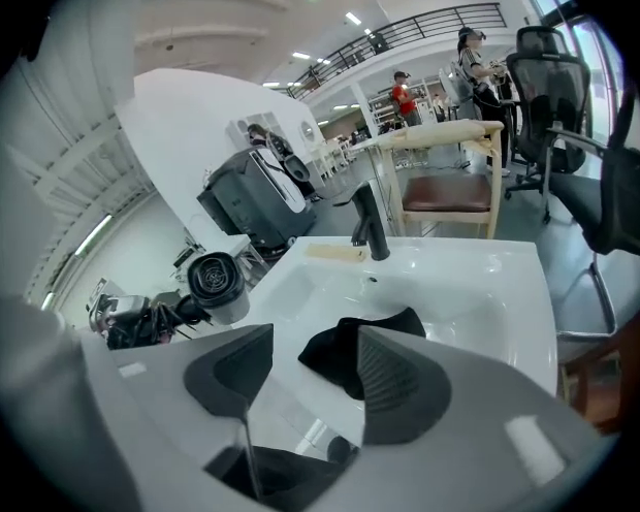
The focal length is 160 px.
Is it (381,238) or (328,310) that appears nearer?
(381,238)

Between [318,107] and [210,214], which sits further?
[318,107]

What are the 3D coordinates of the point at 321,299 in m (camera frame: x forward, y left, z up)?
(0.491, -0.005, -0.141)

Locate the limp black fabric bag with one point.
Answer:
(346, 354)

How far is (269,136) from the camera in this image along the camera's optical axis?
1.904m

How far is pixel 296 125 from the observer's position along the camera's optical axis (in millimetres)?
3076

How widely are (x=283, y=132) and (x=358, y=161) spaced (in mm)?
2178

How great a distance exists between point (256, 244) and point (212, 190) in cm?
76.3

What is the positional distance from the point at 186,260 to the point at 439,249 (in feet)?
8.722

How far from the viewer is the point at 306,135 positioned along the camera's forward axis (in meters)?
3.319

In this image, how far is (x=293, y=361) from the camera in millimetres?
349

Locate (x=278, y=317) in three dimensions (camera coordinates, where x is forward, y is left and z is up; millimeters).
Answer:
(447, 125, -186)

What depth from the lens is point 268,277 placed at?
53.0 cm

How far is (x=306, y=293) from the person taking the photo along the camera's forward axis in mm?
517

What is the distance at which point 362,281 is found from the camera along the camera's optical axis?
0.394 meters

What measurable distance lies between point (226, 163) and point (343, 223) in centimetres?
127.0

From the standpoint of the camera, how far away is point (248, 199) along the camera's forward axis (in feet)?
4.295

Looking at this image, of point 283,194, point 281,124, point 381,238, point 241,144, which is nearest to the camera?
point 381,238
